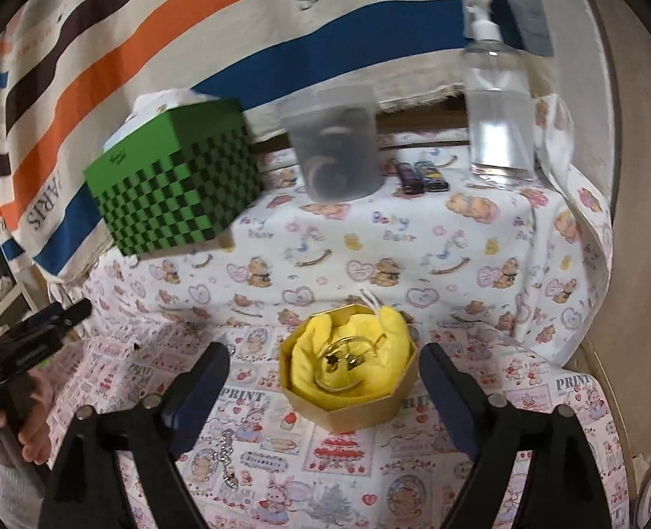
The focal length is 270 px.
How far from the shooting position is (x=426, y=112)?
1.006 feet

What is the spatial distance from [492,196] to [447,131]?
0.125 metres

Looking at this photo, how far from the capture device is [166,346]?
32.6 cm

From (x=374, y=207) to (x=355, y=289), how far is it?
9.0 centimetres

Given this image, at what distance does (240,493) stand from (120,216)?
31.2 cm

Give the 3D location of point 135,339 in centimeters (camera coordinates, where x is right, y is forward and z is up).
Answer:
(-32.1, 35.9, -12.4)

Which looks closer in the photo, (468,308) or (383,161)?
(468,308)

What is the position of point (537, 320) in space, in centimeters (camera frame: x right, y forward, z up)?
(26.0, 24.8, -6.6)

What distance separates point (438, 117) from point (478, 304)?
24.0 centimetres

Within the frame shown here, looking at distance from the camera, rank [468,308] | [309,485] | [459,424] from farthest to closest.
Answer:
[468,308], [309,485], [459,424]

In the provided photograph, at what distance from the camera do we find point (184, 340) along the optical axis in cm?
33.3

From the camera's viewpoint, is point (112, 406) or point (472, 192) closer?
point (472, 192)

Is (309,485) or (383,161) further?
(383,161)

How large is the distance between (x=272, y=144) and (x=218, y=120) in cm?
9.0

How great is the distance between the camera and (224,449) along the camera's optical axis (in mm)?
190

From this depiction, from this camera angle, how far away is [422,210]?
21.4 centimetres

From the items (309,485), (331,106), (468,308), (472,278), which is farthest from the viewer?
(468,308)

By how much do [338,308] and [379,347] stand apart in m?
0.060

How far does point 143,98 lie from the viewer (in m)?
0.259

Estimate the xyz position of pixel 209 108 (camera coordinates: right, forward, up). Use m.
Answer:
(-0.119, 0.224, 0.162)

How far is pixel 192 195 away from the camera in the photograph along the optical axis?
0.217 meters

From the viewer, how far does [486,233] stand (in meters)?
0.207

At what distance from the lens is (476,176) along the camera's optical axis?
0.233 m
